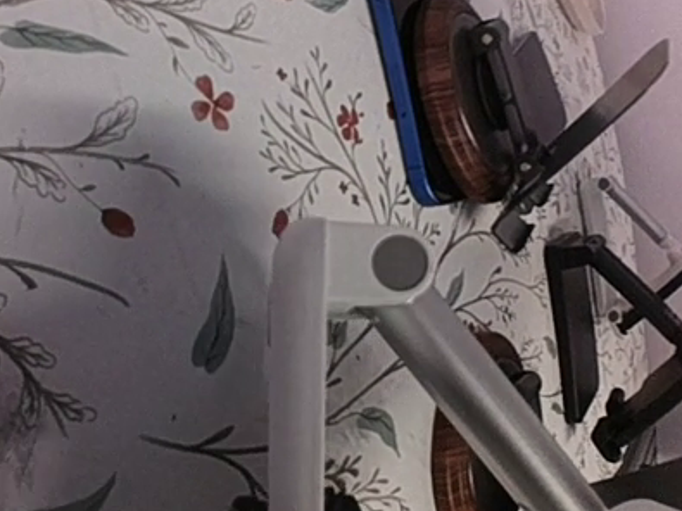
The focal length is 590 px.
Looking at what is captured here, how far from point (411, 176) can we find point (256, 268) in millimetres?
86

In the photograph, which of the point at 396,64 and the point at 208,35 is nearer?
the point at 208,35

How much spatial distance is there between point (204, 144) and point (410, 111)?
93 millimetres

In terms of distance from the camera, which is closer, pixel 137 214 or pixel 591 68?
pixel 137 214

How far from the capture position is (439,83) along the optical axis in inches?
8.16

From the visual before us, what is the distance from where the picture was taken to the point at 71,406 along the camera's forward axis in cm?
10.0

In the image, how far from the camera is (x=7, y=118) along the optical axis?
0.095 meters

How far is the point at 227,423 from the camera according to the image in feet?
0.427

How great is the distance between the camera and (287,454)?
0.080 meters

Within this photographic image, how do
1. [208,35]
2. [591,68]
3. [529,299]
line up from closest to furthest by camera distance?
[208,35]
[529,299]
[591,68]

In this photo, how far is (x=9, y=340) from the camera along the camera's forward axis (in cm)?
9.2

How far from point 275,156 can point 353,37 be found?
0.221ft

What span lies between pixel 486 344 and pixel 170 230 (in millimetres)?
151

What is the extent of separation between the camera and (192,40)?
0.443 ft

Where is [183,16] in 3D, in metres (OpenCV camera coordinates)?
(-0.038, -0.059, 0.133)

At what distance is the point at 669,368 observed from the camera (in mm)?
329

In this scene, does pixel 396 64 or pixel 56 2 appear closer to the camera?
pixel 56 2

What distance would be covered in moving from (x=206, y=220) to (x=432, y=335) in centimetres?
6.4

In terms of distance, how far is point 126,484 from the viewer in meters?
0.107

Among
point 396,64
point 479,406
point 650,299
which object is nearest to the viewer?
point 479,406

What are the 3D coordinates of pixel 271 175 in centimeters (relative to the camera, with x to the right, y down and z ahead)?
(-1.8, -2.1, 15.3)

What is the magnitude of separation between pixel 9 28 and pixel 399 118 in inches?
5.60

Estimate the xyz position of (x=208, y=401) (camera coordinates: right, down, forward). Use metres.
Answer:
(-0.029, 0.033, 0.127)
